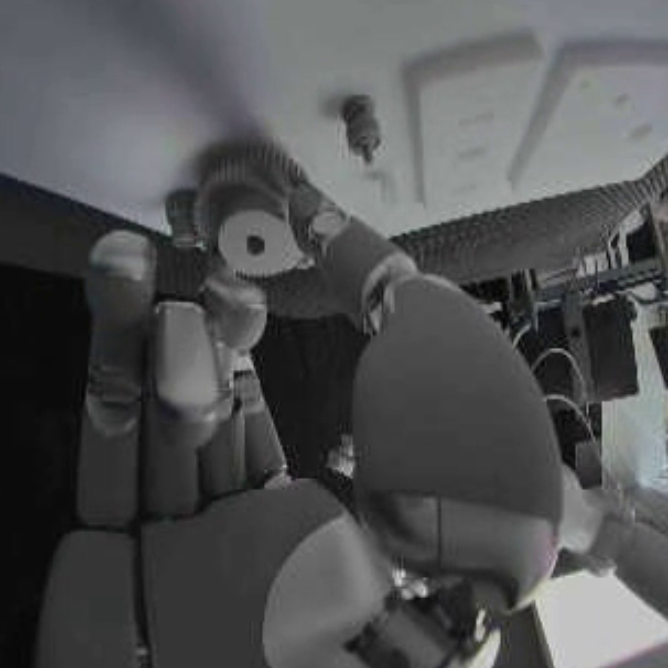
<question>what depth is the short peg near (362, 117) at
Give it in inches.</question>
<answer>3.9 inches.</answer>
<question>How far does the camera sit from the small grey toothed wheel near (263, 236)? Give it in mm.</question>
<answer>125 millimetres.</answer>
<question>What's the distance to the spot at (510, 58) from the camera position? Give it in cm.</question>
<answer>7.9 centimetres.</answer>
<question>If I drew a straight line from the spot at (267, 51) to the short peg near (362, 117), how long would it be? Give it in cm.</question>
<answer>4.0 centimetres.</answer>
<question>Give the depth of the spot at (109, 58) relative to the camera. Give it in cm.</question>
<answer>5.5 centimetres.</answer>
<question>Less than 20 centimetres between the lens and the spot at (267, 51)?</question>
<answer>Yes.</answer>
